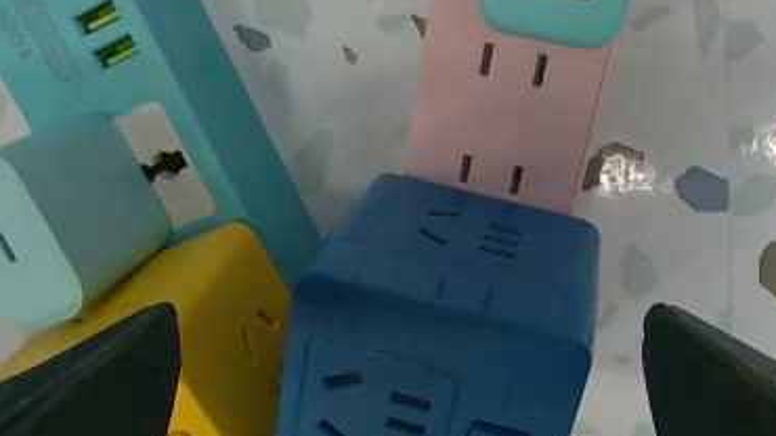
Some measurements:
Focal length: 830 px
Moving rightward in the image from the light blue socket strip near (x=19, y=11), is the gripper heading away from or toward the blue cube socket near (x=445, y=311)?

Toward

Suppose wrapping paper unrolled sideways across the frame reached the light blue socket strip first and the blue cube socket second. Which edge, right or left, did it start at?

Left

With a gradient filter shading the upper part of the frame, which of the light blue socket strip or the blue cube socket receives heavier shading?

The light blue socket strip

